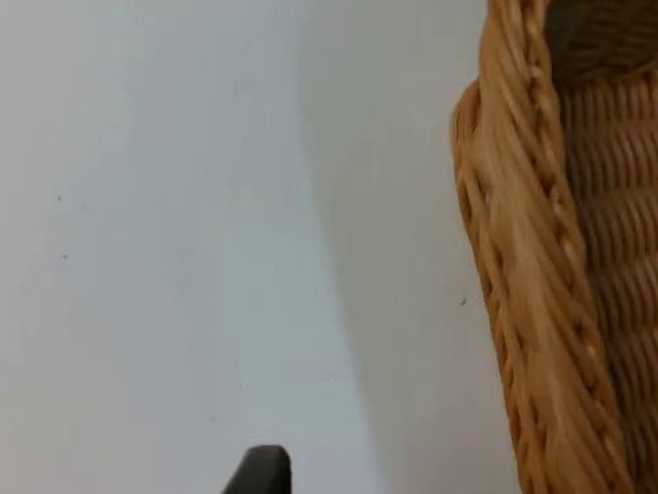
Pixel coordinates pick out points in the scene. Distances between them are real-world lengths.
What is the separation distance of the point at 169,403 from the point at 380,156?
0.334 ft

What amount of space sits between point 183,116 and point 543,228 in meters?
0.105

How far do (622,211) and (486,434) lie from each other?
0.095 meters

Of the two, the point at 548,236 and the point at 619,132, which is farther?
the point at 619,132

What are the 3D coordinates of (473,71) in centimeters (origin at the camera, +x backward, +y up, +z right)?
(-28.6, 6.0, 5.0)

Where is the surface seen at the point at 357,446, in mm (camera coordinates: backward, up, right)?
(-247, -60, 9)

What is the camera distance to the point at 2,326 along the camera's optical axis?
0.210 metres

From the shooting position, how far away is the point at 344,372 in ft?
0.815

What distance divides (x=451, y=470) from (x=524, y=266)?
7.8cm

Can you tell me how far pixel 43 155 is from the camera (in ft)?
0.720

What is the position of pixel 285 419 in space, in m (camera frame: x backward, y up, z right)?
(-0.239, -0.050, -0.013)

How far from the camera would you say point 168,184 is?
0.233 meters

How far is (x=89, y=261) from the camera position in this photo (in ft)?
0.724

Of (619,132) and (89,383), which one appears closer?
(89,383)

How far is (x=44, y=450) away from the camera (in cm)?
21.0

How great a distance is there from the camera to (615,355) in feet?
0.939

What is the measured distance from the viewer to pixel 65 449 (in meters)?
0.212

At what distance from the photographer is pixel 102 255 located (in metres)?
0.222

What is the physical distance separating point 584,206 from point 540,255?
0.277 ft

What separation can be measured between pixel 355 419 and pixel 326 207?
0.065 meters
